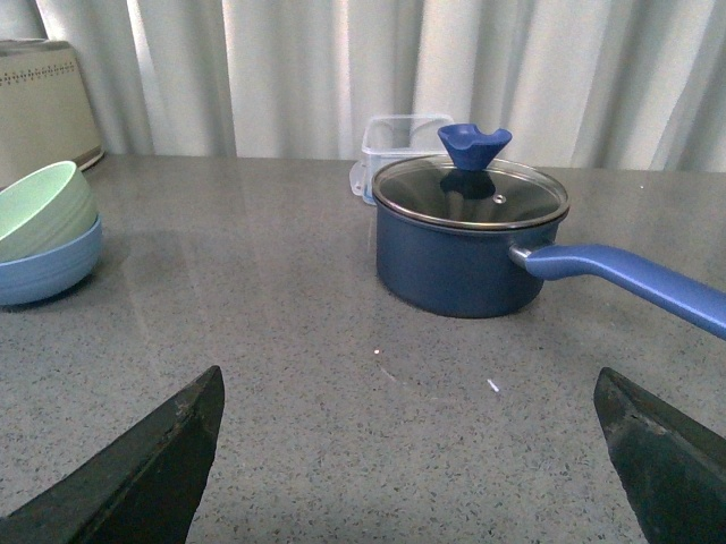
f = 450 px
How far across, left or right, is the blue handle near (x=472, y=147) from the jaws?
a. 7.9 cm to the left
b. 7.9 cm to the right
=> b
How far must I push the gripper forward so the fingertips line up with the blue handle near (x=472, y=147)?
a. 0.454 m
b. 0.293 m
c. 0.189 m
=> b
